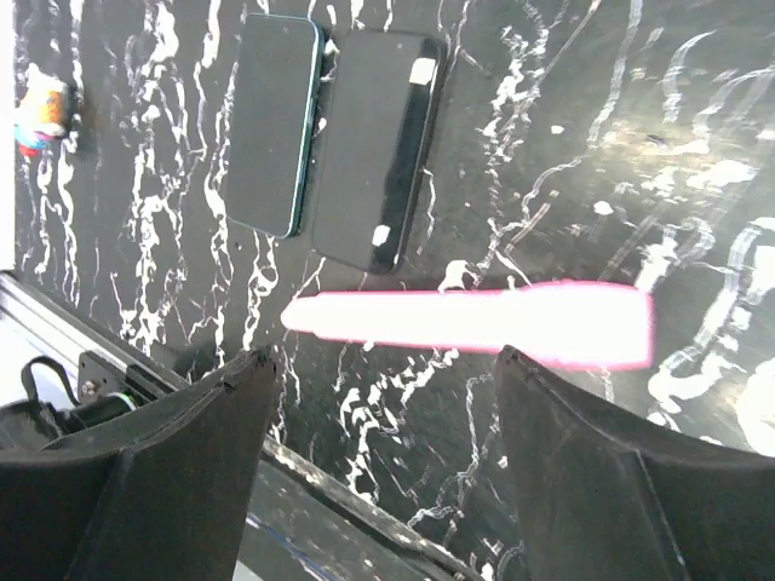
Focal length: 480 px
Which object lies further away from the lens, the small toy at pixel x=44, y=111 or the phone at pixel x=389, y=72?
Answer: the small toy
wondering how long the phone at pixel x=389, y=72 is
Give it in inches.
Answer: 5.9 in
